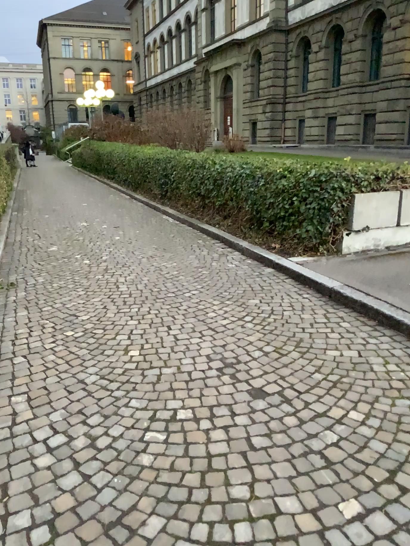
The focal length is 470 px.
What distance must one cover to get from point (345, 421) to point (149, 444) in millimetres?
1029

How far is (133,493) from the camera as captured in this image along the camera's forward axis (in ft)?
6.69

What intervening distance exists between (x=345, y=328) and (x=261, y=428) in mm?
1537

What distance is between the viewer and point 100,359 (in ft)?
10.7

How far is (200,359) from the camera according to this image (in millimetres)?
3244

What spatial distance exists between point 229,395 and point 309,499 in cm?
90

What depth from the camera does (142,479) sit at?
2.12 metres

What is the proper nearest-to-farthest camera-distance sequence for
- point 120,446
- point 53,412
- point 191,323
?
point 120,446, point 53,412, point 191,323

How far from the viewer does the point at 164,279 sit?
499 centimetres

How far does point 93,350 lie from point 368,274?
9.01ft

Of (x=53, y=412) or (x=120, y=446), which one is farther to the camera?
(x=53, y=412)

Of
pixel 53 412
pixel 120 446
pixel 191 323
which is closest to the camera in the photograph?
pixel 120 446

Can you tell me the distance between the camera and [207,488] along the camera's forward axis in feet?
6.71

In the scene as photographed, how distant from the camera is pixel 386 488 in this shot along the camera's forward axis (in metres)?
2.03

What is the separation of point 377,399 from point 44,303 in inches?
119

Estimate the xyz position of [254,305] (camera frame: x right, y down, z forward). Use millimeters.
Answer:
(443, 298, 4249)

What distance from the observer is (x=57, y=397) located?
2.80 meters

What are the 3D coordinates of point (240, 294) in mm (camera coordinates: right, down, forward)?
(345, 211, 4536)

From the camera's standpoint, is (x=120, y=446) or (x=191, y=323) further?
(x=191, y=323)

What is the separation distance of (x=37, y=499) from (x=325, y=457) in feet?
4.26

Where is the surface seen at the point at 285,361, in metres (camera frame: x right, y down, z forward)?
(0.54, 0.60, 3.19)

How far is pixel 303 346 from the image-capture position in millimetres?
3426
